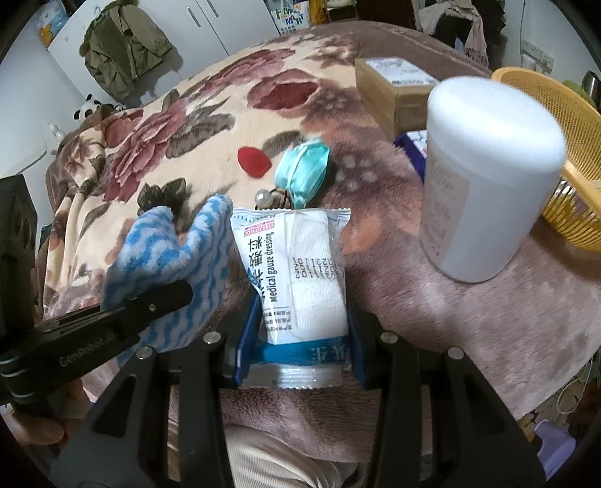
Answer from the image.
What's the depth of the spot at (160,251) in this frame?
The camera is 11.3 cm from the spot at (160,251).

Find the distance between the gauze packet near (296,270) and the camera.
About 9.7 cm from the camera.

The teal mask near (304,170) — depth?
It's roughly 22.3 cm from the lens.

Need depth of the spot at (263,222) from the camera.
Depth: 10.9 cm.

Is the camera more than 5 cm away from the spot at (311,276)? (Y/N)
Y

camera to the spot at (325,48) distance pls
Around 47.9 cm.

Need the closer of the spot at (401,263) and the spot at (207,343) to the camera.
The spot at (207,343) is closest.

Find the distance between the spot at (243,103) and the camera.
Estimated at 46.7 cm.

